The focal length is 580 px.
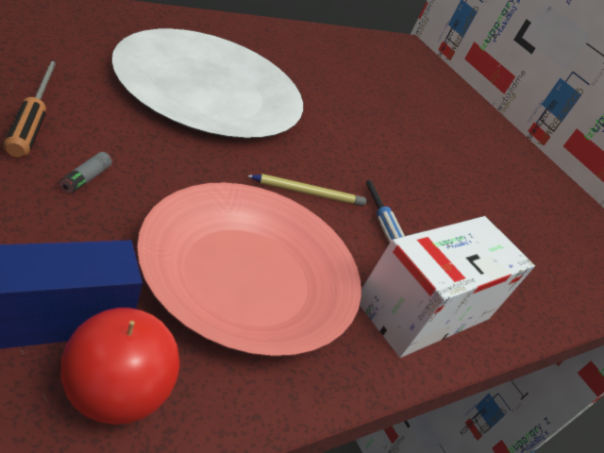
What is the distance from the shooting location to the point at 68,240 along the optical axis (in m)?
0.429

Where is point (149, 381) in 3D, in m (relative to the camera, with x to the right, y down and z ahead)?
(-0.082, 0.084, 0.314)

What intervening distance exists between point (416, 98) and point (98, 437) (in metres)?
0.647

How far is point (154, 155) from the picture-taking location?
21.09 inches

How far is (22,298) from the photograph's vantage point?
12.87 inches

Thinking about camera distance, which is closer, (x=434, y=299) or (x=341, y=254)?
(x=434, y=299)

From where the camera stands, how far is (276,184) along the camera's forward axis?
557 millimetres

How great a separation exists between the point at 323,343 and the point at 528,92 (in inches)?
24.20

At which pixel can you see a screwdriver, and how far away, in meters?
[27, 122], 0.478 meters

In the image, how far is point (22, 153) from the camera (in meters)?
0.466

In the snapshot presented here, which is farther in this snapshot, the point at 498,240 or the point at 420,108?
the point at 420,108

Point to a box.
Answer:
(442,282)

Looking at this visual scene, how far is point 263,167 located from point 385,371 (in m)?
0.241

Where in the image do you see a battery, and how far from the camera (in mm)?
[85,173], 468 mm

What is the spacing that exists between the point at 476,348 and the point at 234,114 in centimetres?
34.2

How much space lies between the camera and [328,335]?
418mm

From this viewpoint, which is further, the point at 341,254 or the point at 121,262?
the point at 341,254

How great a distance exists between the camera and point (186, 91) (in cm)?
62.7

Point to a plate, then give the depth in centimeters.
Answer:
[249, 269], 46.5 centimeters

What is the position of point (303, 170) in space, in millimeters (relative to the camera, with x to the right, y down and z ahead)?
(1, -58, 601)

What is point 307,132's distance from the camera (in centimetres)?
65.8
